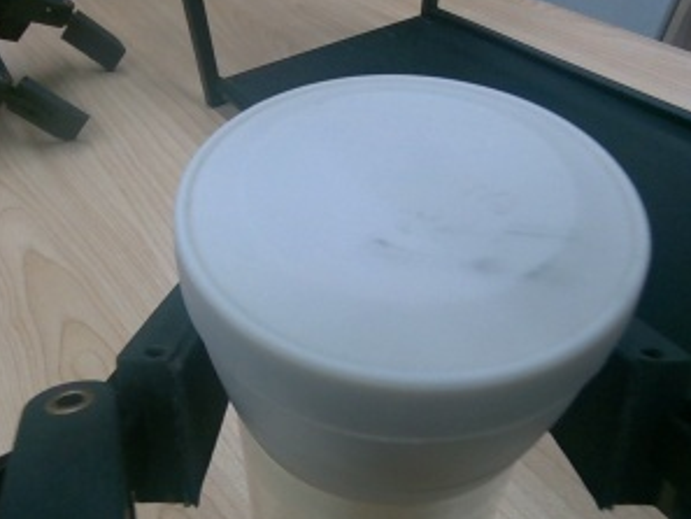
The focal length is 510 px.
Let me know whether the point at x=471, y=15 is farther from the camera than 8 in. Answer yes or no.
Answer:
yes
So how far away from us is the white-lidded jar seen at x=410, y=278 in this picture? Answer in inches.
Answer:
2.3 in
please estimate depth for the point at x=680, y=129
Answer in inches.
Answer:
12.5 in
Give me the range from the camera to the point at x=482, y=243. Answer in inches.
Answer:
2.4 in
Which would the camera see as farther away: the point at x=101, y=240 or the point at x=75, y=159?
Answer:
the point at x=75, y=159
